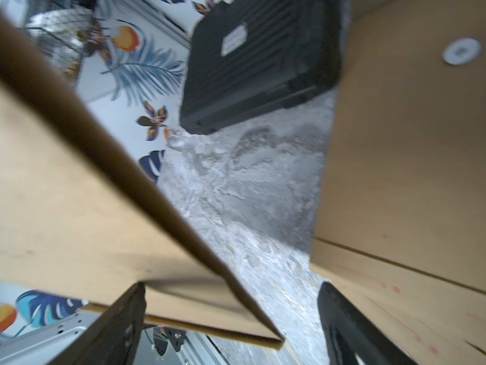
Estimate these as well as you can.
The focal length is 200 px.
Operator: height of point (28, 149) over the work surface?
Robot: Its height is 0.296 metres.
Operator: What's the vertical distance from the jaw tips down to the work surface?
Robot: I'd estimate 0.219 metres.
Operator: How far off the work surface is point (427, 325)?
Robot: It's 0.000 metres up.
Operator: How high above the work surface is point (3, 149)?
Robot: Its height is 0.300 metres.
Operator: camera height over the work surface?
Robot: The camera is at 0.293 metres.
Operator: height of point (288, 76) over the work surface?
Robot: It's 0.071 metres up.
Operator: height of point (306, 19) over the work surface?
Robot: Its height is 0.078 metres.
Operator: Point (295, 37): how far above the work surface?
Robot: It's 0.079 metres up.
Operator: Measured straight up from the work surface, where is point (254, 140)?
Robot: Its height is 0.000 metres.
